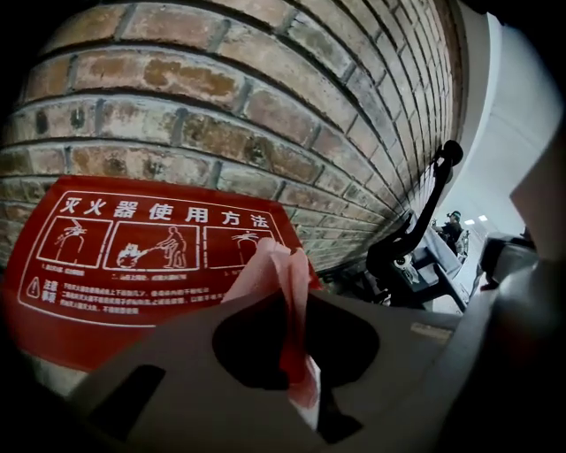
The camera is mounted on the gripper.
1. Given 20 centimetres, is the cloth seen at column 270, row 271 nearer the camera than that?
Yes
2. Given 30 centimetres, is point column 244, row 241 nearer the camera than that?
Yes
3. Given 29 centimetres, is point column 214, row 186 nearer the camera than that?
Yes
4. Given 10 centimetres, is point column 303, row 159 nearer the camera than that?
No
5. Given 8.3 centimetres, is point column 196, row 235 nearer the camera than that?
No
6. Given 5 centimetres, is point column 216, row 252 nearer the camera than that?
No
